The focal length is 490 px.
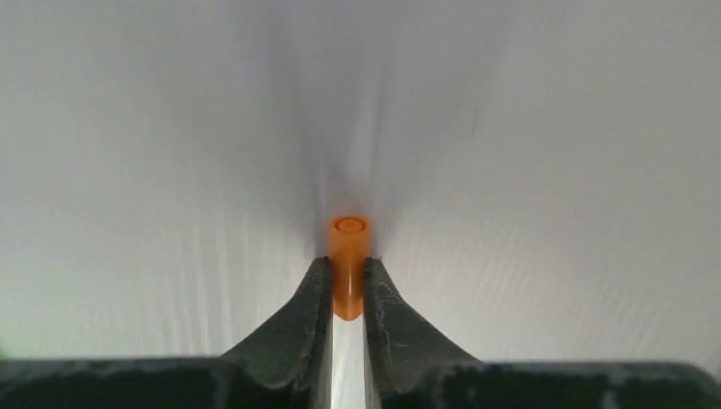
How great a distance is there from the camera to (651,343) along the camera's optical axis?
0.168m

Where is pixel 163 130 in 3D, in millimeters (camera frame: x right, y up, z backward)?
(-51, 19, -127)

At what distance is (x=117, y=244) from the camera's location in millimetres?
144

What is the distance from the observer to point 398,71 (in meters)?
0.121

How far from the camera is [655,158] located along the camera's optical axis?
13.4 centimetres

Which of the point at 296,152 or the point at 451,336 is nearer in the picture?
the point at 296,152

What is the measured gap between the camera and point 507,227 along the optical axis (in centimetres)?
14.4

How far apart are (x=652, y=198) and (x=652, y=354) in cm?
6.5

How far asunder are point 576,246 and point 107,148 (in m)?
0.136

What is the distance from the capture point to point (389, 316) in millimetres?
97

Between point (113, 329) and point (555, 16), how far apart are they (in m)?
0.160

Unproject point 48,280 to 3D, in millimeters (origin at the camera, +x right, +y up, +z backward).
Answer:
(-97, -23, -150)

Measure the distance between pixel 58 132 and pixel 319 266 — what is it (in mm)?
77

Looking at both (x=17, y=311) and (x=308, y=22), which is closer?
(x=308, y=22)

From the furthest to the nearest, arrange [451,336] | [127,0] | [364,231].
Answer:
[451,336]
[364,231]
[127,0]

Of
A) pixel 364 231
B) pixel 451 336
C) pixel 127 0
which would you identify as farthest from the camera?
pixel 451 336

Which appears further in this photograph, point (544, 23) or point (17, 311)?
point (17, 311)

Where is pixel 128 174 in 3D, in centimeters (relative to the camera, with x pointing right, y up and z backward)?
(-6.3, 0.8, -13.3)

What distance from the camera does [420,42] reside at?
118mm

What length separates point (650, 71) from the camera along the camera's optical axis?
0.402 ft

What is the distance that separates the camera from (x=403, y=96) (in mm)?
124

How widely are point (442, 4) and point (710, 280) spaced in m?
0.123

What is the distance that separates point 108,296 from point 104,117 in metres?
0.060
